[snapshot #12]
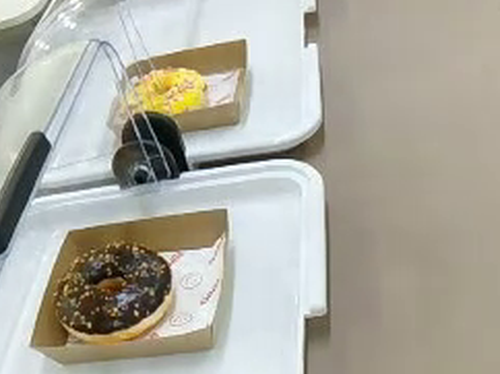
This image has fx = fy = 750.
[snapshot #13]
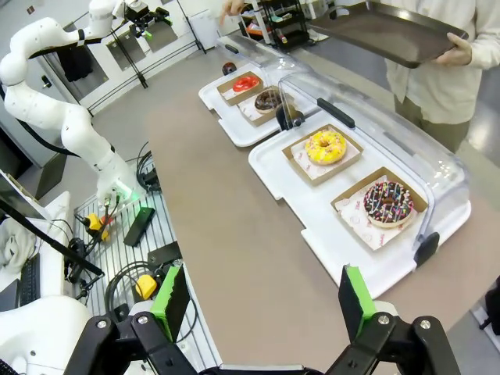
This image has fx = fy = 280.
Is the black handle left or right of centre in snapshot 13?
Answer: right
